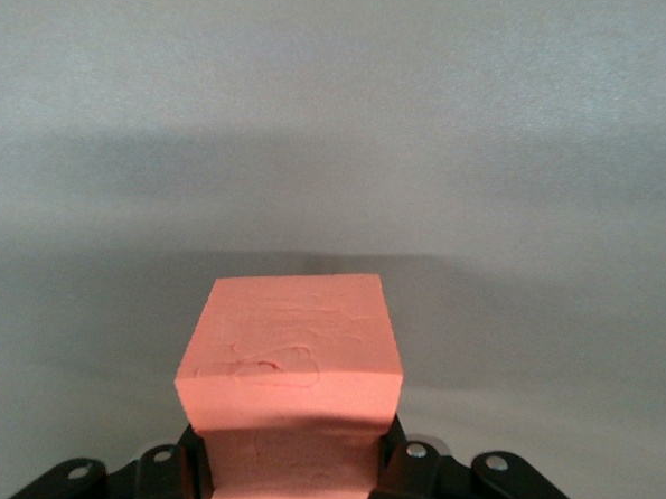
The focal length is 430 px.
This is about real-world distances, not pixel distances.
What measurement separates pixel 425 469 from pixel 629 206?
0.559 feet

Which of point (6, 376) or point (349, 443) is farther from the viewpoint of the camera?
point (6, 376)

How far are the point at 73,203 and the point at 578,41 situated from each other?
26.4 cm

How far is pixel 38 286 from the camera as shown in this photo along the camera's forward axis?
254 millimetres

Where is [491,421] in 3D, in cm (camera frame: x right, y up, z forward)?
(8.9, -9.6, 24.1)

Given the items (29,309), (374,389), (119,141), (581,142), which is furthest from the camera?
(29,309)

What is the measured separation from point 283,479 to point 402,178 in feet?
0.467

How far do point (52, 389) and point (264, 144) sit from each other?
213mm

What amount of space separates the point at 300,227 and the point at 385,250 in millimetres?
45

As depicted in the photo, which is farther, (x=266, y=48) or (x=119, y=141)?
(x=119, y=141)

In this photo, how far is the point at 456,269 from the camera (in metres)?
0.222

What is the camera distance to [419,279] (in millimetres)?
226

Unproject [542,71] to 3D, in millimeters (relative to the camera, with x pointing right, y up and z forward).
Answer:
(94, 80, 194)

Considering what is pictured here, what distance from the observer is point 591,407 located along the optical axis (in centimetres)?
23.3

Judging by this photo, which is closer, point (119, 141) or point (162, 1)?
point (162, 1)

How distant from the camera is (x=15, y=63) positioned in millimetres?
220

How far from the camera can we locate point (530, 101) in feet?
0.650

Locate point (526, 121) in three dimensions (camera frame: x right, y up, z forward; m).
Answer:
(0.089, 0.059, 0.200)

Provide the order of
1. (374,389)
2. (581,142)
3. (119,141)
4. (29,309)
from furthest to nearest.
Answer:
1. (29,309)
2. (119,141)
3. (581,142)
4. (374,389)

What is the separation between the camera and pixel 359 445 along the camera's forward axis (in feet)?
0.420

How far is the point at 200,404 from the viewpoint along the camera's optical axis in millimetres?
120

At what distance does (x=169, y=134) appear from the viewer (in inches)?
8.68

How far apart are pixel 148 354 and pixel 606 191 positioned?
0.857ft
